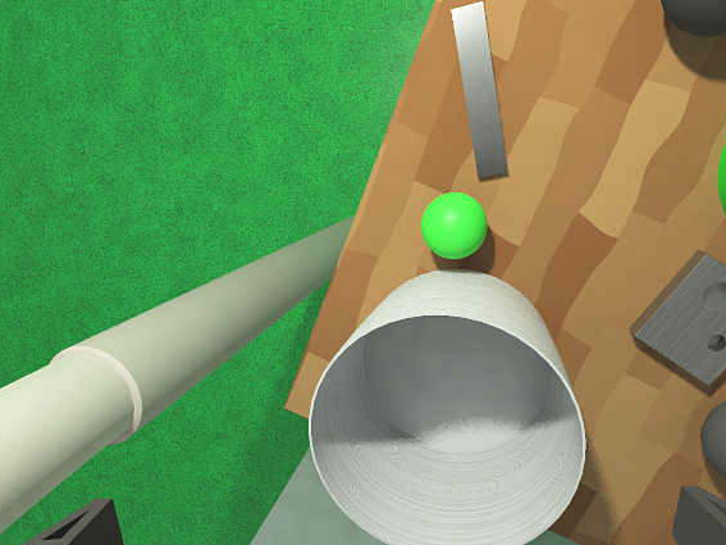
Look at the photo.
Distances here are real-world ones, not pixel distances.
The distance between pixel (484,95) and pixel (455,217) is 3.2 in.
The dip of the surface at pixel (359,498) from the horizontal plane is 89°.
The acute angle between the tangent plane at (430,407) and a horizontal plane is 0°.
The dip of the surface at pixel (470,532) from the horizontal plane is 89°.
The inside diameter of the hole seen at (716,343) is 0.5 in.
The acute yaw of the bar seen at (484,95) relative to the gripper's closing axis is 80°.
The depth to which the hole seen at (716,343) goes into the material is 0.4 in.
